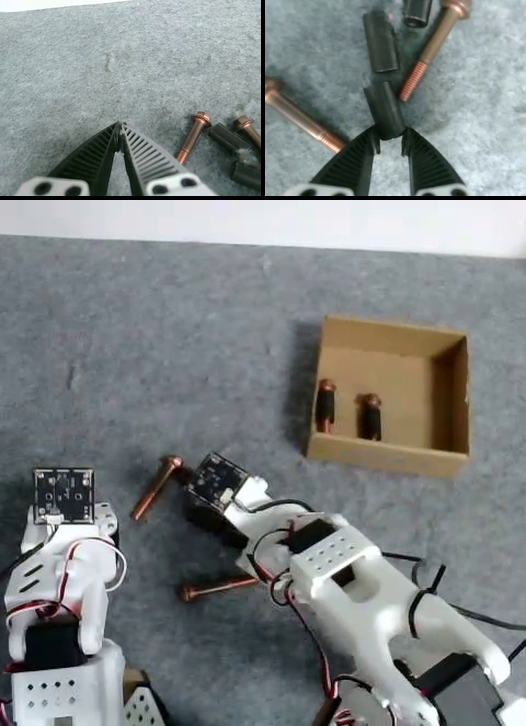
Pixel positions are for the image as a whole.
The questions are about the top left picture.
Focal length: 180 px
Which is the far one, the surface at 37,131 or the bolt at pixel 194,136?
It would be the surface at 37,131.
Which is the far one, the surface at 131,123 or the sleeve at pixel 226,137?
It would be the surface at 131,123.
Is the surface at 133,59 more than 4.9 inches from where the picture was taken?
Yep.
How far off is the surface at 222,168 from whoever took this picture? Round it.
I'd say 17 centimetres.
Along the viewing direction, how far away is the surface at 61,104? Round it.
24 centimetres, roughly.
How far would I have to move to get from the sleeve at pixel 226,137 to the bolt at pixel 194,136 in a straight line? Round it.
3 centimetres or so.
